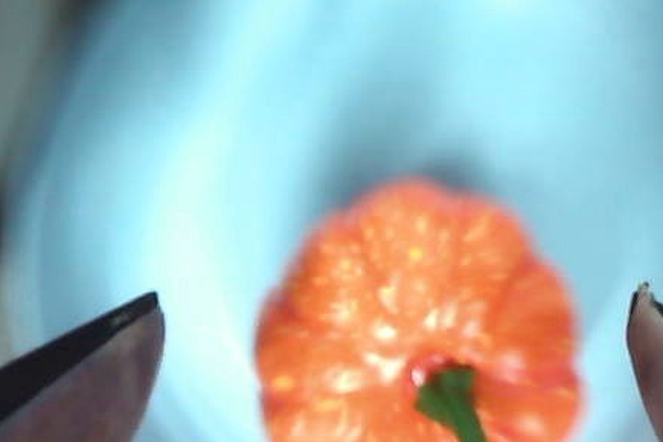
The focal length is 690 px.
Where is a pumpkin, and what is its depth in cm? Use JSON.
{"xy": [421, 346], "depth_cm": 14.5}
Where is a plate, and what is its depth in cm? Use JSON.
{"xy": [401, 44], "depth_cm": 20.3}
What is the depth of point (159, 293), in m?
0.20
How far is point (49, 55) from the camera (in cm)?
17.4
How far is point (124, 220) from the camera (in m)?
0.20
